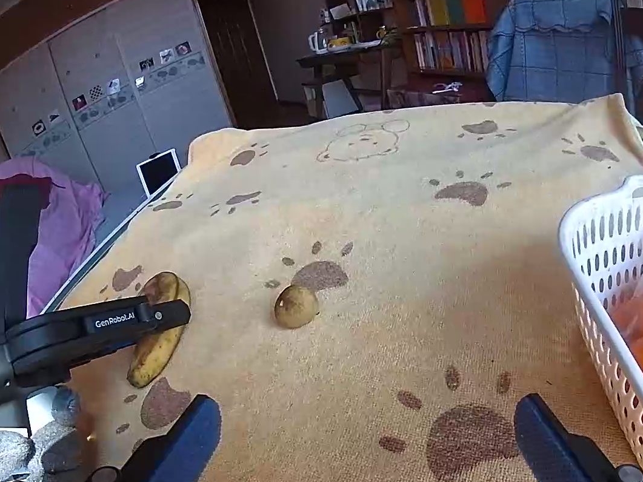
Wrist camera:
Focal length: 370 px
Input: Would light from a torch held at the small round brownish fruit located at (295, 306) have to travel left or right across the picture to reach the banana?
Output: Left
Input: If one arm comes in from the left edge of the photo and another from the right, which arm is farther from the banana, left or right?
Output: Right
